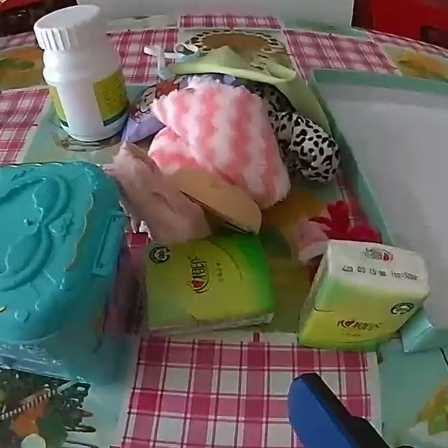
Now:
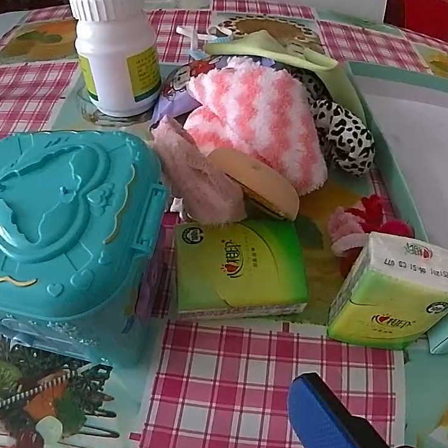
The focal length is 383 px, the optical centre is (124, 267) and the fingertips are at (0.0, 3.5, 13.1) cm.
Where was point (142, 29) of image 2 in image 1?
[106, 55]
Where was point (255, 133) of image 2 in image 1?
[215, 151]
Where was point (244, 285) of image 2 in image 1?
[210, 299]
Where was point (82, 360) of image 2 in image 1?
[61, 379]
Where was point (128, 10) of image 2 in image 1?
[91, 38]
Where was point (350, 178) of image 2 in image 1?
[315, 186]
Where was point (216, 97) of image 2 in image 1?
[177, 118]
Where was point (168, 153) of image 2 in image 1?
[127, 180]
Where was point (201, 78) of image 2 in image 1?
[162, 100]
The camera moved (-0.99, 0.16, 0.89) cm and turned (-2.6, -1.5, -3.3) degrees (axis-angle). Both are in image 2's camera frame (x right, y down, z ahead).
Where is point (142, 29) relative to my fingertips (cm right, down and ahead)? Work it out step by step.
Same point in image 1: (106, 55)
Lens distortion: too large to triangulate
Depth: about 22.5 cm
Right of the camera: about 1.2 cm
Down from the camera: about -16.3 cm
From the fingertips = (right, down, depth) - fingertips = (1.2, -16.3, 22.5) - (0.0, 3.5, 13.1) = (1.2, -19.8, 9.4) cm
Between the fingers? no
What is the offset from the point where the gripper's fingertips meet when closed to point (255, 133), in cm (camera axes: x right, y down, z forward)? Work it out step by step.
Same point in image 1: (215, 151)
Lens distortion: too large to triangulate
Depth: about 17.6 cm
Right of the camera: about 6.6 cm
Down from the camera: about -6.7 cm
From the fingertips = (right, down, depth) - fingertips = (6.6, -6.7, 17.6) - (0.0, 3.5, 13.1) = (6.6, -10.2, 4.5) cm
Between the fingers? no
